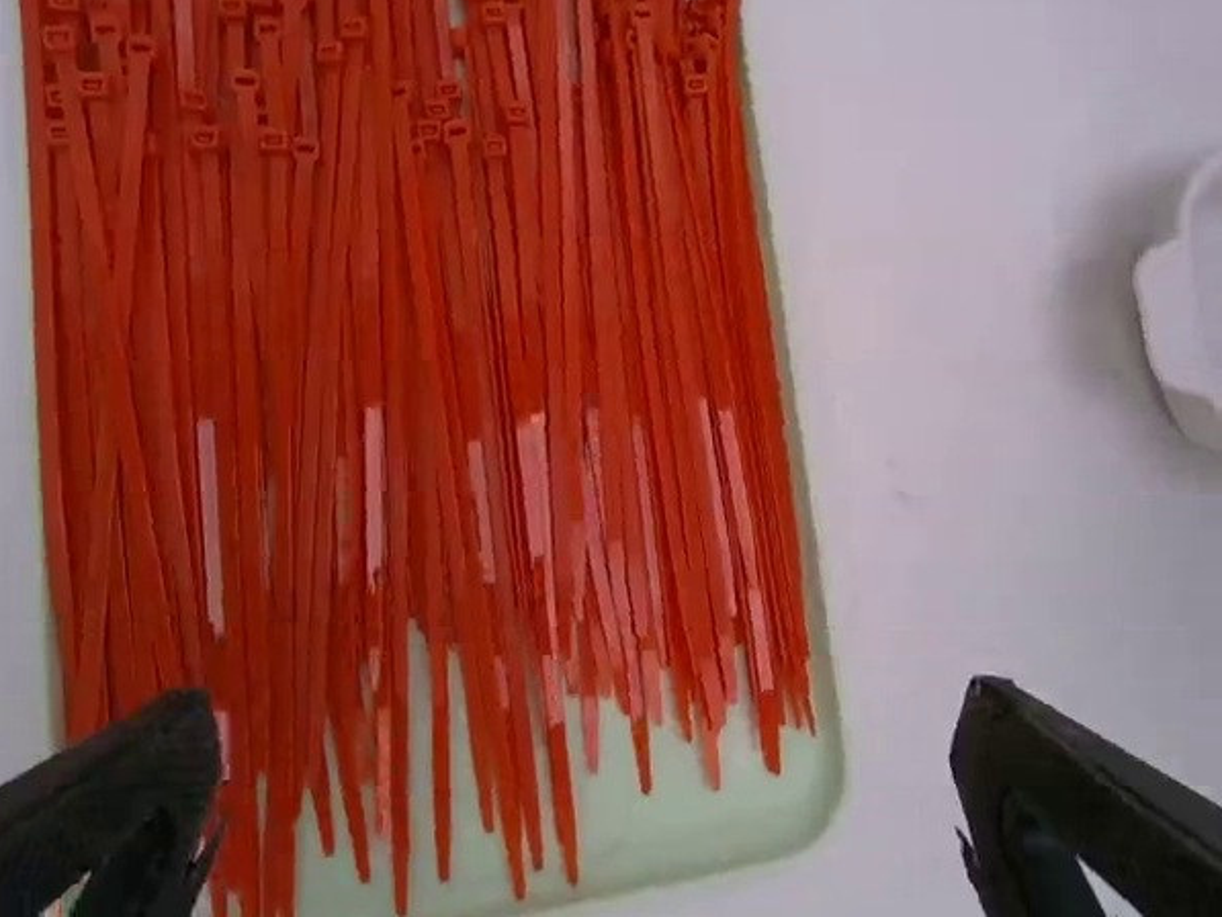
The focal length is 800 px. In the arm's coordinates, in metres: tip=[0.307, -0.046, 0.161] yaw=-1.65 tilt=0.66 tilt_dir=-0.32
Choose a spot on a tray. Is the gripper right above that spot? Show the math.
Tray: pixel (731, 838)
Where the gripper would land: (486, 629)
Offset right in the picture ≈ 0.091 m
Offset up in the picture ≈ -0.076 m
Picture right, in the arm's axes = (cos(yaw), sin(yaw)) = (cos(-1.65), sin(-1.65)) = (-0.079, -0.997)
Picture up, in the arm's axes = (-sin(yaw), cos(yaw)) = (0.997, -0.079)
Move = offset right · picture right + offset up · picture up = 0.091 · (-0.079, -0.997) + (-0.076) · (0.997, -0.079) = (-0.083, -0.085) m
New position = tip + move = (0.307, -0.046) + (-0.083, -0.085) = (0.224, -0.131) m
Length of the move = √((-0.083)² + (-0.085)²) = 0.119 m
Lined up (within 0.02 m)? 0.119 ≥ 0.02, so no
